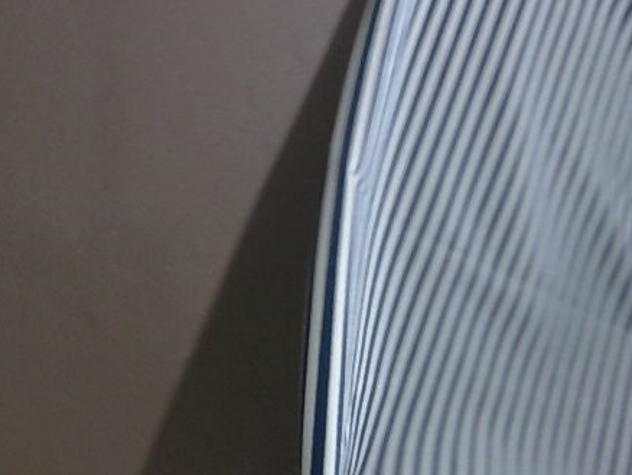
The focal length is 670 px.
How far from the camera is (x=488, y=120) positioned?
22.9 cm

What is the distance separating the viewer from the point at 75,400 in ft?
0.62

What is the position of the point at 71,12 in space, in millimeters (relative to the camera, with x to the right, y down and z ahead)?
(-70, -65, 188)

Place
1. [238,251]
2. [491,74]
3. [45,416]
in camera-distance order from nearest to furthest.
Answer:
[45,416]
[238,251]
[491,74]

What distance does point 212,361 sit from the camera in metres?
0.20

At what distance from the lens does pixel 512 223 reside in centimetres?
22.9

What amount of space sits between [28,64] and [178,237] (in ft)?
0.21

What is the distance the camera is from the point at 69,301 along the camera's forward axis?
0.19 m

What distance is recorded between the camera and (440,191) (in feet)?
0.73

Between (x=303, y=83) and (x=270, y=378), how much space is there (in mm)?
95

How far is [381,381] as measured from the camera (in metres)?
0.21

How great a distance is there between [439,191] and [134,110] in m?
0.10

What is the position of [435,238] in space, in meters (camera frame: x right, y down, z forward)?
(0.038, 0.000, 0.221)

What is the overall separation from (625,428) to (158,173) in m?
0.18

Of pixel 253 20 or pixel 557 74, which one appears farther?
pixel 557 74

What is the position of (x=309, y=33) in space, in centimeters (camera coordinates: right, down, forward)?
(-0.2, -6.6, 21.6)

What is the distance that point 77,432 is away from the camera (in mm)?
188

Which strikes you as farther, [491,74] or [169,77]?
[491,74]

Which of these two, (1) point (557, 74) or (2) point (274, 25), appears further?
(1) point (557, 74)

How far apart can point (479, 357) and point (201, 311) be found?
3.62 inches

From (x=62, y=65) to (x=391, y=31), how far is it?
105mm

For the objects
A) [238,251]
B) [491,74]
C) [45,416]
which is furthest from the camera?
[491,74]

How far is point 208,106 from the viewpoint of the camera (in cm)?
20.3
